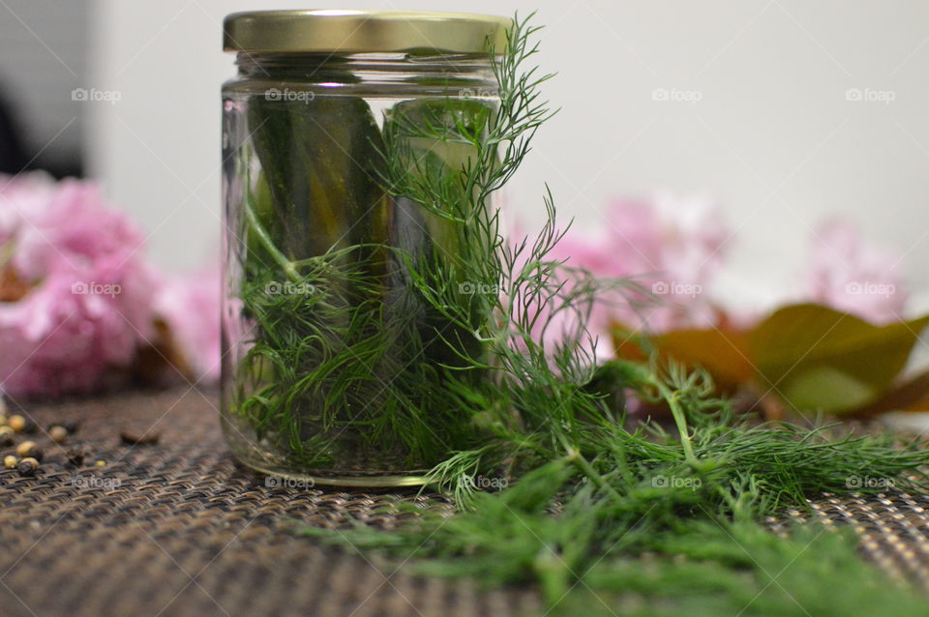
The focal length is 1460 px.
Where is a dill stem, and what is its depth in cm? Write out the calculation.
Location: (677, 420)
Endpoints: (659, 379), (698, 467)
Apparent size = √((698 - 659)² + (467 - 379)²) = 96 px
True size ≈ 2.5 cm
Depth = focal length · true size / apparent size = 1460 · 2.5 / 96 = 38.0 cm
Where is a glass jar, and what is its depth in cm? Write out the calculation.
Location: (348, 239)
Endpoints: (337, 483), (360, 14)
Apparent size = √((360 - 337)² + (483 - 14)²) = 470 px
True size ≈ 11.8 cm
Depth = focal length · true size / apparent size = 1460 · 11.8 / 470 = 36.7 cm
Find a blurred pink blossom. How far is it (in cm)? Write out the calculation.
Location: (653, 261)
Endpoints: (570, 265), (729, 236)
Apparent size = √((729 - 570)² + (265 - 236)²) = 162 px
True size ≈ 5.9 cm
Depth = focal length · true size / apparent size = 1460 · 5.9 / 162 = 53.2 cm
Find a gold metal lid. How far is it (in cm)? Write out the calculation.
Location: (362, 33)
Endpoints: (223, 33), (504, 33)
Apparent size = 504 - 223 = 281 px
True size ≈ 7.0 cm
Depth = focal length · true size / apparent size = 1460 · 7.0 / 281 = 36.4 cm
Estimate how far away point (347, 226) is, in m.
0.363
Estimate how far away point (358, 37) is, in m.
0.358
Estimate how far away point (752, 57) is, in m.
0.656
